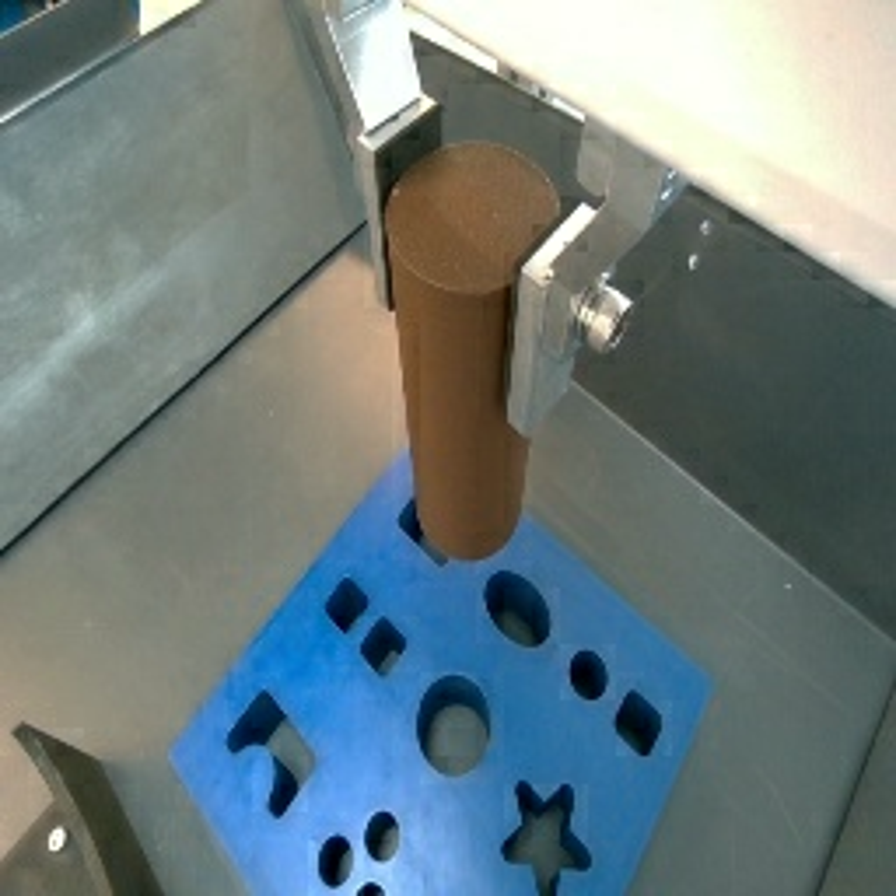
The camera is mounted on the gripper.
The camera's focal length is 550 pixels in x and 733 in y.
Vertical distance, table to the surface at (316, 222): 2 cm
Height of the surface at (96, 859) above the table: 5 cm
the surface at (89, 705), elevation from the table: 0 cm
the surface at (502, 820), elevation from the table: 5 cm
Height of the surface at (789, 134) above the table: 34 cm
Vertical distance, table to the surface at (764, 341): 11 cm
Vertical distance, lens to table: 38 cm
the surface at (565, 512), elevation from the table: 0 cm
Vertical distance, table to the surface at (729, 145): 33 cm
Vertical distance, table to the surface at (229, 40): 14 cm
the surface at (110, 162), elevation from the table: 12 cm
